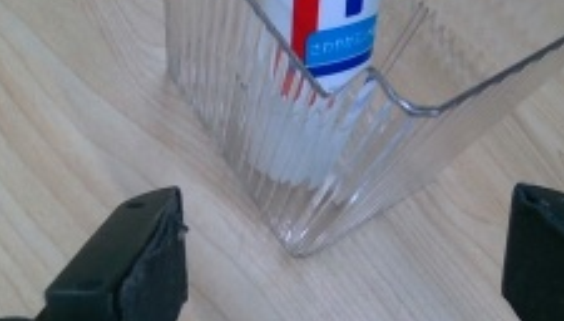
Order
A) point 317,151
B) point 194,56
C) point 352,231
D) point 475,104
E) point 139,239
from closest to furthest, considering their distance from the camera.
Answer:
1. point 139,239
2. point 475,104
3. point 317,151
4. point 194,56
5. point 352,231

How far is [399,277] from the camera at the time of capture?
20.6 centimetres

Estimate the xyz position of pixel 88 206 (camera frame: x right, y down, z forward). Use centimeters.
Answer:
(-6.8, 1.6, 19.3)

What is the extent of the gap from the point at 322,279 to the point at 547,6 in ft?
0.39

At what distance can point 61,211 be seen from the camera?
0.625 feet

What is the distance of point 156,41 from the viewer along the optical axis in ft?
0.77

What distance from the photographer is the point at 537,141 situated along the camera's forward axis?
9.97 inches

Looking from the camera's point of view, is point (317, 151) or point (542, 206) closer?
point (542, 206)

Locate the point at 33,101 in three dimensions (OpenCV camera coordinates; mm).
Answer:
(-93, -22, 208)

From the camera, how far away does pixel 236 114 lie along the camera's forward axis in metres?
0.18

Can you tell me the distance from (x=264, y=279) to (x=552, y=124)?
0.17 metres

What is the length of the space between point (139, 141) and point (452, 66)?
0.12m

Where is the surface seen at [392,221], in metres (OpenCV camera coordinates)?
(0.044, 0.025, 0.216)

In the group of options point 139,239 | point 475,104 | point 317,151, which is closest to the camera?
point 139,239

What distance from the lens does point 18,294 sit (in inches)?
6.89

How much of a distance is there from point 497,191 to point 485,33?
7.6 centimetres

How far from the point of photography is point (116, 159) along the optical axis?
0.20m

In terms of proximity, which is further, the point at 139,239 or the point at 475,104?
the point at 475,104

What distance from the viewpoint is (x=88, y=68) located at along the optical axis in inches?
8.65

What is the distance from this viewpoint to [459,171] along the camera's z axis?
23.5 cm

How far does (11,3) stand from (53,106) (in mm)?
53

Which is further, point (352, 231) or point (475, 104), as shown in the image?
point (352, 231)

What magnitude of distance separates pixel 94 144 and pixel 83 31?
0.175ft
